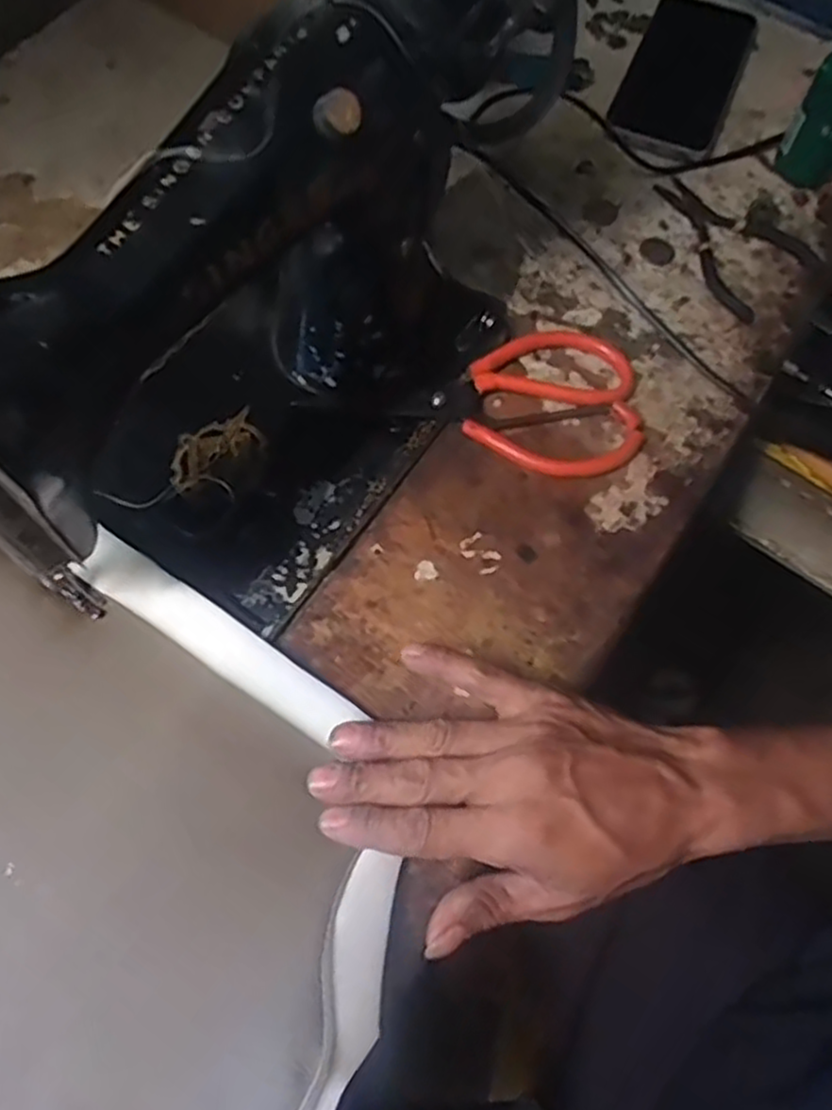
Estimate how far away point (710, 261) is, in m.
0.51
